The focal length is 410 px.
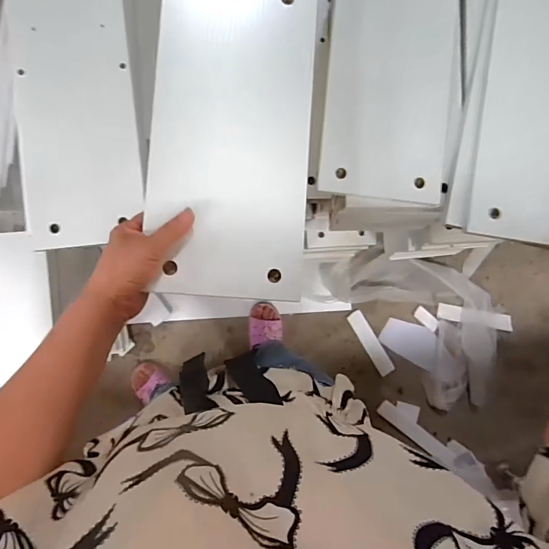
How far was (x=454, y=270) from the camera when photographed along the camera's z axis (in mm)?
1417

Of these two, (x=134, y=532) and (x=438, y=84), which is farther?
(x=438, y=84)

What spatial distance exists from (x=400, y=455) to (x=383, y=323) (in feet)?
3.757

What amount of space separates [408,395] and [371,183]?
1.012 metres

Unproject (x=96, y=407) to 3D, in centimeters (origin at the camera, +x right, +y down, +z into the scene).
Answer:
(-52.0, 38.9, 116.5)

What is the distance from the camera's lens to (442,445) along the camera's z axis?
134.4 cm

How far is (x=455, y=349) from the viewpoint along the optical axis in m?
1.378

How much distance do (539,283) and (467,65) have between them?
45.34 inches

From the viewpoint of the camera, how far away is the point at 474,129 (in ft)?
1.851

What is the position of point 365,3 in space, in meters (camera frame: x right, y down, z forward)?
(0.119, -0.357, 0.560)

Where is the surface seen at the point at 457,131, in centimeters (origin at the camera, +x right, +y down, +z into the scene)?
(24.4, -19.0, 56.9)

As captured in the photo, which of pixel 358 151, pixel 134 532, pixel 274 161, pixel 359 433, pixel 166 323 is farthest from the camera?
pixel 166 323

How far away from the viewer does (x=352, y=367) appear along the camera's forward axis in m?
1.304

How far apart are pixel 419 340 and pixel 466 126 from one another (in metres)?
0.937

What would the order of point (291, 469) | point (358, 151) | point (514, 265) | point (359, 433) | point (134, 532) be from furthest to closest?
point (514, 265)
point (358, 151)
point (359, 433)
point (291, 469)
point (134, 532)

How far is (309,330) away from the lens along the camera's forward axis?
132.1 centimetres

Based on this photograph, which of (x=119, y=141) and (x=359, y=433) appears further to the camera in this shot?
(x=119, y=141)

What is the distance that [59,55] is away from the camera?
1.926 ft

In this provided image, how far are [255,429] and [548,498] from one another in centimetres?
21.6

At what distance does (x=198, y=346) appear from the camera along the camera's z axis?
49.92 inches

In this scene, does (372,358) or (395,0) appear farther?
(372,358)

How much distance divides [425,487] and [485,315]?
4.199 ft

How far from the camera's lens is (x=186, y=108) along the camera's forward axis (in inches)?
16.79
